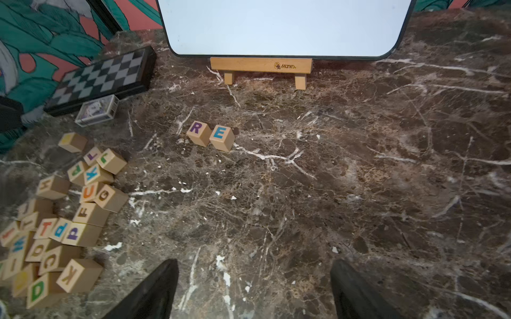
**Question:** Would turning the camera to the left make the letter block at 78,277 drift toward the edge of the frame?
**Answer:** no

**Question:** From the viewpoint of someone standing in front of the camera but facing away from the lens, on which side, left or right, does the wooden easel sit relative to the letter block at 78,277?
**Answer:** right

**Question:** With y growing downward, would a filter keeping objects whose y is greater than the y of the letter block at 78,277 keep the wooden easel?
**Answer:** no

